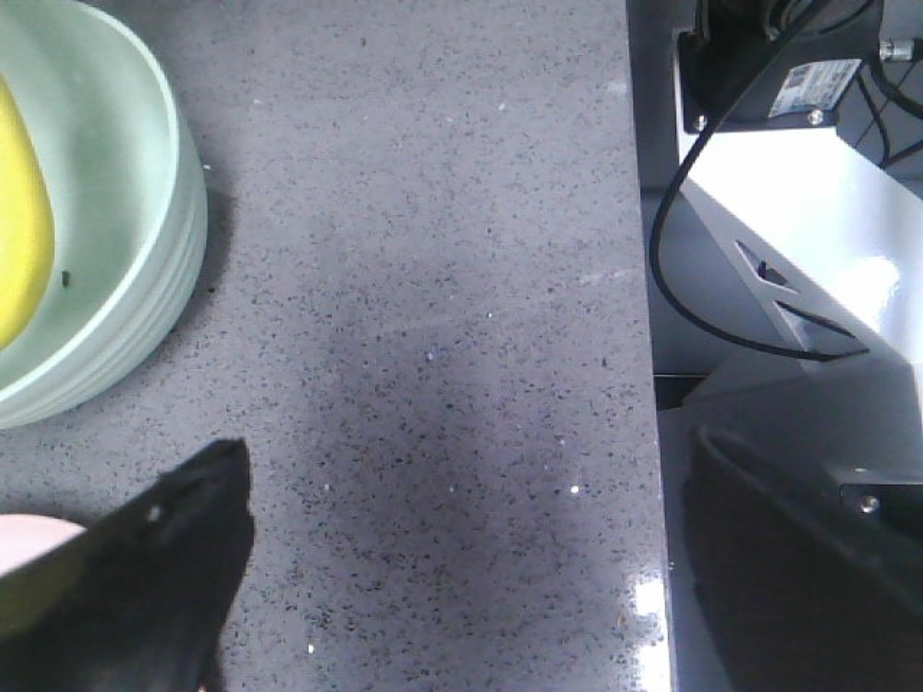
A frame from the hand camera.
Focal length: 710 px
Operator: lateral offset of the bowl at (x=120, y=166) from the gripper fingers (cm)? Tell me briefly.
Robot: Best guess: 16.6 cm to the left.
Operator: In the image seen by the wrist camera, must the arm shift upward or downward to aim at the bowl at (x=120, y=166)? Tell me briefly.
Robot: That's a move up.
Operator: Tell me whether the jaws would still fall short of the bowl at (x=120, y=166) once pushed 19 cm along their axis.
Robot: yes
